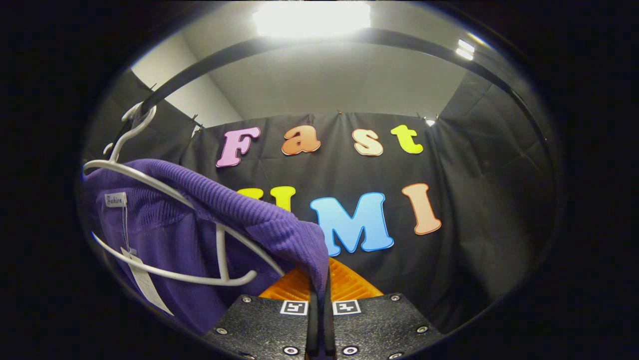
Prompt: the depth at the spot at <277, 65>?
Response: 142.3 cm

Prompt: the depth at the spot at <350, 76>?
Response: 167.4 cm

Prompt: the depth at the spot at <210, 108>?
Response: 163.2 cm

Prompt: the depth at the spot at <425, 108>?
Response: 209.7 cm

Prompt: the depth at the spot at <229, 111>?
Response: 202.6 cm

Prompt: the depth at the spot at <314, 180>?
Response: 76.5 cm

